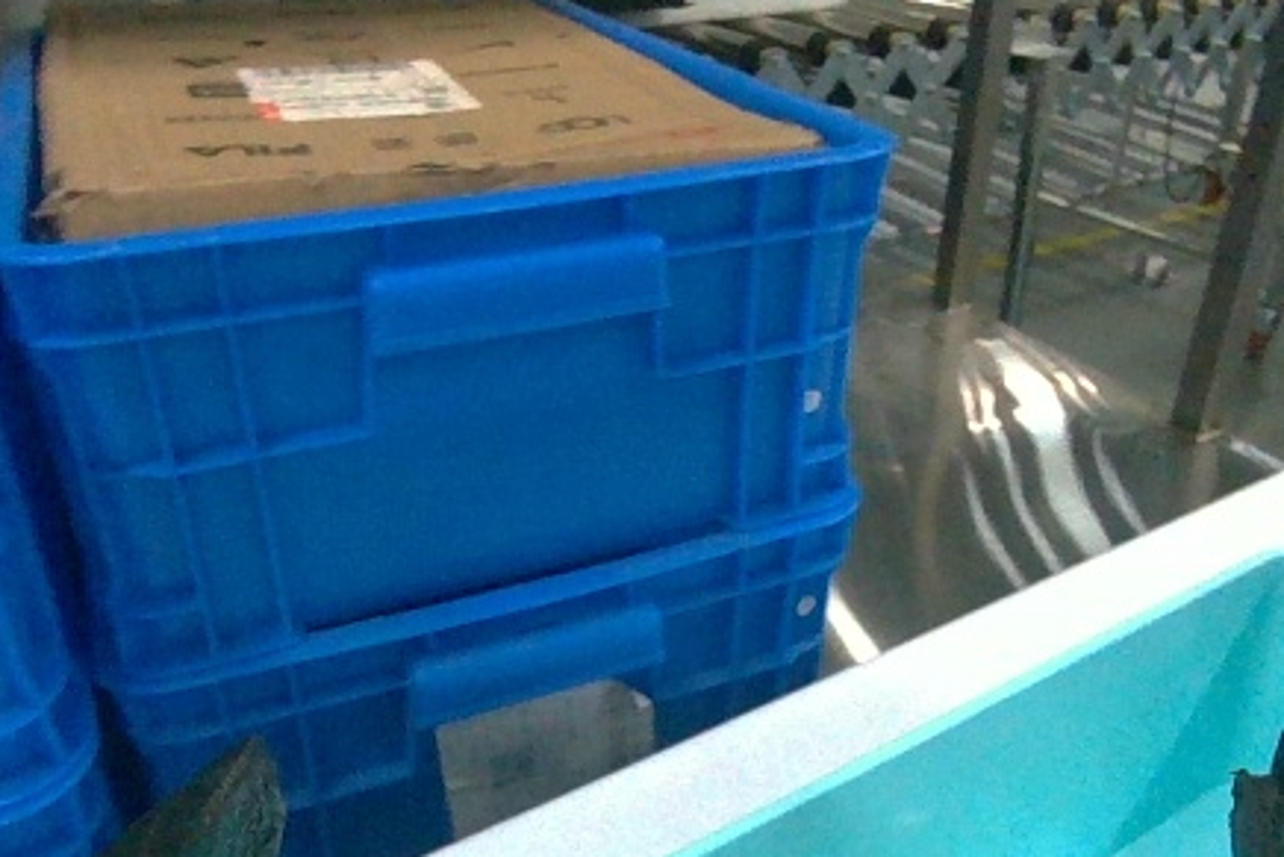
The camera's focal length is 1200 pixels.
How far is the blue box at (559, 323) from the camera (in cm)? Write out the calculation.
Real span ≈ 29.9 cm
Edge pixels: (27, 370), (854, 298)
Span in pixels = sqrt((854 - 27)^2 + (370 - 298)^2) = 830 px
Distance from the camera = focal length * real span / span in pixels = 1200 * 29.9 / 830 = 43.2 cm
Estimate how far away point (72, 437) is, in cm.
37.2
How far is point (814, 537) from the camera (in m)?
0.525
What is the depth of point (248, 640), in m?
0.425
